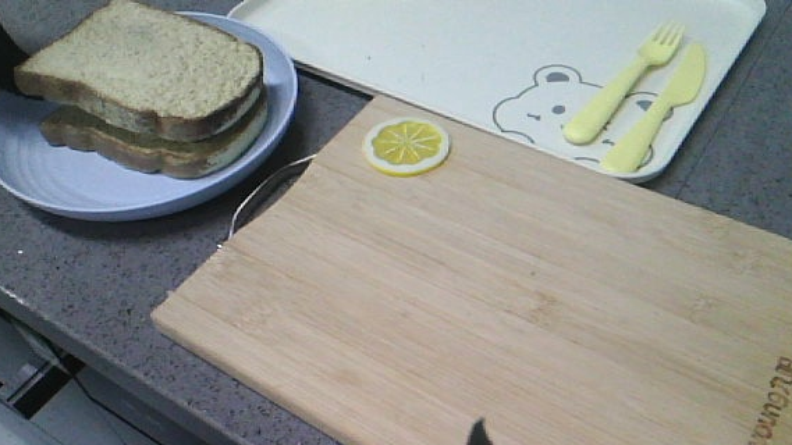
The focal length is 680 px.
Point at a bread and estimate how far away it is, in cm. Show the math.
Position in the image: (153, 70)
Edge pixels: (55, 41), (253, 104)
Span in the image = sqrt((253 - 55)^2 + (104 - 41)^2) = 208 px
True span: about 14.4 cm
Distance = focal length * true span / span in the image = 680 * 14.4 / 208 = 47.1 cm
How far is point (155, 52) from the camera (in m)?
0.477
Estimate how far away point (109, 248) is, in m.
0.450
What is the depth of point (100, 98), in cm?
44.7
